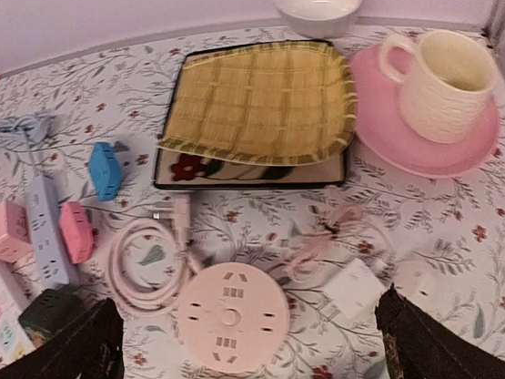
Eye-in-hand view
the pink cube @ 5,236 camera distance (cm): 29.9
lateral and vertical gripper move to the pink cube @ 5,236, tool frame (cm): 29.9 to the left; 12.7 down
